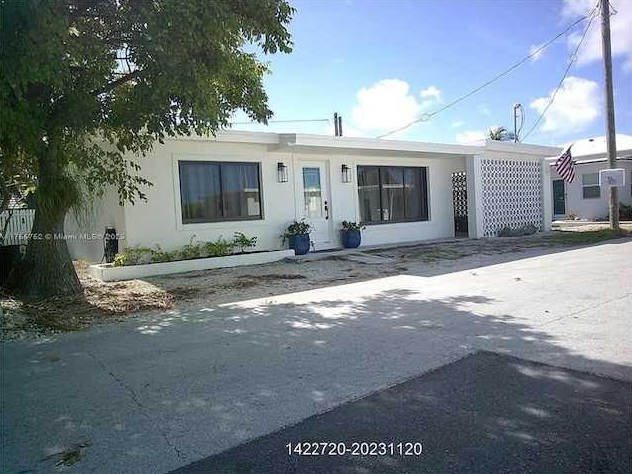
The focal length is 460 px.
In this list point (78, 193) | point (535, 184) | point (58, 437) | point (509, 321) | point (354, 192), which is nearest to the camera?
point (58, 437)

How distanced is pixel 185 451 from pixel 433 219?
13900 mm

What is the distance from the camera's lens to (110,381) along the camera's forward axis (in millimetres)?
3920

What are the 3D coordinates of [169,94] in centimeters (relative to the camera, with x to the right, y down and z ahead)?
(-211, -205, 663)

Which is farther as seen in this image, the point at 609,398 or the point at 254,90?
the point at 254,90

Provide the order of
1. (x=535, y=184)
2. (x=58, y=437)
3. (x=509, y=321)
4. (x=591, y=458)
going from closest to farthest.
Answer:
(x=591, y=458) < (x=58, y=437) < (x=509, y=321) < (x=535, y=184)

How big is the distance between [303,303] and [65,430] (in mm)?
3943

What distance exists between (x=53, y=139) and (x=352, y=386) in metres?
5.68

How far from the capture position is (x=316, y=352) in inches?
175

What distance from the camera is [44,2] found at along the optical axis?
16.0 ft

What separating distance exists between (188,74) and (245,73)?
215 cm

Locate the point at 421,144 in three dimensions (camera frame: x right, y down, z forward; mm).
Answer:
(3117, -2736, 13601)

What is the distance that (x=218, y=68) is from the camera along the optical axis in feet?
19.9

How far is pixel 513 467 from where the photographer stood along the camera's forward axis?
2.47 metres

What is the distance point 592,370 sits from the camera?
3.70 metres

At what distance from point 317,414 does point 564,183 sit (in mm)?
25309

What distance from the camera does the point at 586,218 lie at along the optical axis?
23.1 m

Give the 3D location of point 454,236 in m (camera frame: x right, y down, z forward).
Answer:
(4.94, -0.04, 16.42)

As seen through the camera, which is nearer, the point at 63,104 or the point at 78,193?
the point at 63,104

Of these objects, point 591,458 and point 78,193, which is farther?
point 78,193

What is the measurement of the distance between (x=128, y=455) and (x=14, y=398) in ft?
5.08

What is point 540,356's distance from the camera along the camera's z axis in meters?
4.06

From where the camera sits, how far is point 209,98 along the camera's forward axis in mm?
5941
